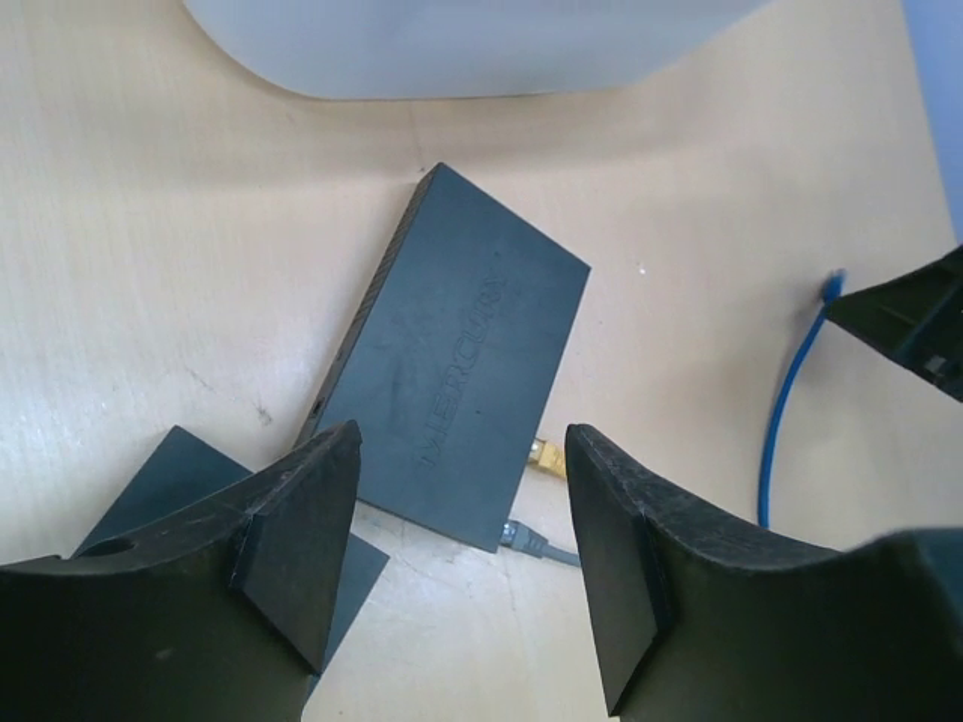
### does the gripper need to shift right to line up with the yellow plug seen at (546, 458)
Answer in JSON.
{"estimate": true}

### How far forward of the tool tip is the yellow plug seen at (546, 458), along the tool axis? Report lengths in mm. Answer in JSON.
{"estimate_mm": 72}

